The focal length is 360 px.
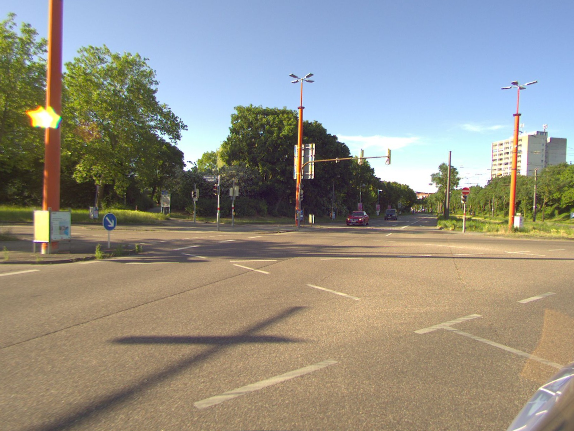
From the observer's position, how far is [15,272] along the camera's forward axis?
24.6 ft

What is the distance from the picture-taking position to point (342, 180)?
5281 centimetres

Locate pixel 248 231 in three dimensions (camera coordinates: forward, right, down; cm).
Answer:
(2209, -241, 99)

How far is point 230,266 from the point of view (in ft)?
29.9

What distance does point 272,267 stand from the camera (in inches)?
358

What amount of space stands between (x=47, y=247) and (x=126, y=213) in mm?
24634

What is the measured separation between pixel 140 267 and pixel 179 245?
4946 millimetres

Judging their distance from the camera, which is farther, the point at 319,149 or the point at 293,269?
the point at 319,149

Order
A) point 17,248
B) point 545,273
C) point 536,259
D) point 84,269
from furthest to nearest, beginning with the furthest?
point 536,259
point 17,248
point 545,273
point 84,269

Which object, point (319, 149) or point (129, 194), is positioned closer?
point (129, 194)

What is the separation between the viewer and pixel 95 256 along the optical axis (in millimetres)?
10190

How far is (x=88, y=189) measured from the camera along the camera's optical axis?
3991 cm

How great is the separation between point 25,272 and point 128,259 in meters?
2.63

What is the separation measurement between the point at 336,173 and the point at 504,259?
1420 inches

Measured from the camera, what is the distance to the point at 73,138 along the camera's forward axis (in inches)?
1219

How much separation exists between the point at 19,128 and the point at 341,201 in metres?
50.7

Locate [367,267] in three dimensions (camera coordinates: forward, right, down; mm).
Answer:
(9573, 2111, 1326)

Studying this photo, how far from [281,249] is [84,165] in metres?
30.6

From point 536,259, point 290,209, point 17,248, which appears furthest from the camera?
point 290,209

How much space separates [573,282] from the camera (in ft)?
27.1

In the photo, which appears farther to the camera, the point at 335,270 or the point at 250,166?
the point at 250,166

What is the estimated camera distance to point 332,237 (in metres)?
18.8

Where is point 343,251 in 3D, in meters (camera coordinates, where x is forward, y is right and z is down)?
(12.82, 1.97, 1.23)
